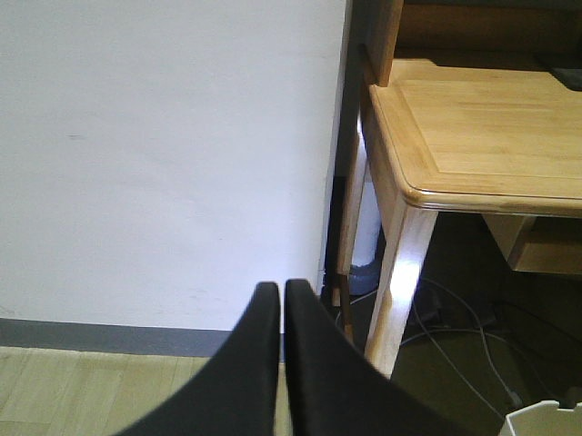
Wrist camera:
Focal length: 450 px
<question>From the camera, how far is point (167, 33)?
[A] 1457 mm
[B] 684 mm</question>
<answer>[B] 684 mm</answer>
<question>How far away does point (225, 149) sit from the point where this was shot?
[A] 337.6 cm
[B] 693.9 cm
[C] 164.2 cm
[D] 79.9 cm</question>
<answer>[D] 79.9 cm</answer>
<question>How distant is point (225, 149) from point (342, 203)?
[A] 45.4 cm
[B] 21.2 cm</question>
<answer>[A] 45.4 cm</answer>
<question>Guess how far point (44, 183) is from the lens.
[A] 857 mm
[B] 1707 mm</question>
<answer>[A] 857 mm</answer>
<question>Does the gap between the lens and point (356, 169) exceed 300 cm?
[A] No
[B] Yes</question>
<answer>[A] No</answer>
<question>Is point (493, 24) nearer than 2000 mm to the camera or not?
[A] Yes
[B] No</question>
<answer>[A] Yes</answer>
